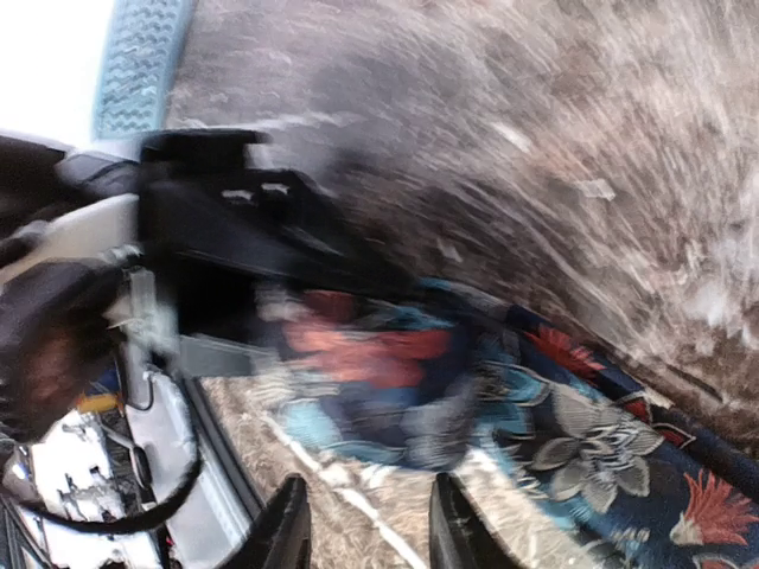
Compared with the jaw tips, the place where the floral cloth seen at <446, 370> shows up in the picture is higher.
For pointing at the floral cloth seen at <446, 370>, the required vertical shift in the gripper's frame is up.
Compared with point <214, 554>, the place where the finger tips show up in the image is higher.
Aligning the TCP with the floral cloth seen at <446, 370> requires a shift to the right.
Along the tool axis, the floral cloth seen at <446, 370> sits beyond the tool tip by 1.1 cm.
